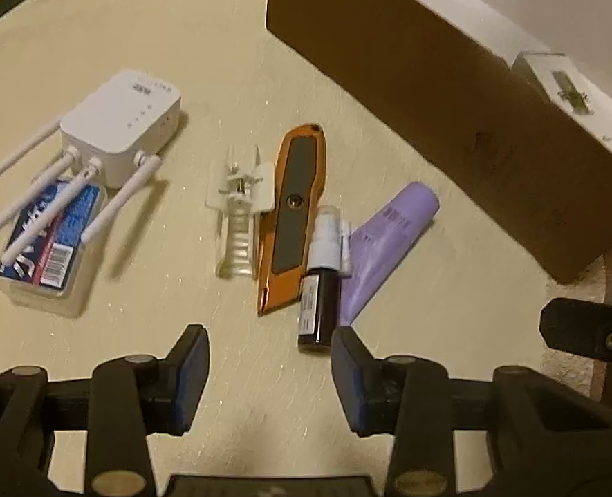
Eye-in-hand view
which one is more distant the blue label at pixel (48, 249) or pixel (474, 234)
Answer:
pixel (474, 234)
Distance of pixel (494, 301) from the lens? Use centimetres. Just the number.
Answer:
35.0
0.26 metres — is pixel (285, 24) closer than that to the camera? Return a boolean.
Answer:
false
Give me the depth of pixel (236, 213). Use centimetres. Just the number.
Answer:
31.3
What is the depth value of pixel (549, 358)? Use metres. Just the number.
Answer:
0.331
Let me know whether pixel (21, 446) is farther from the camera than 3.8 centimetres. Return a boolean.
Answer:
true
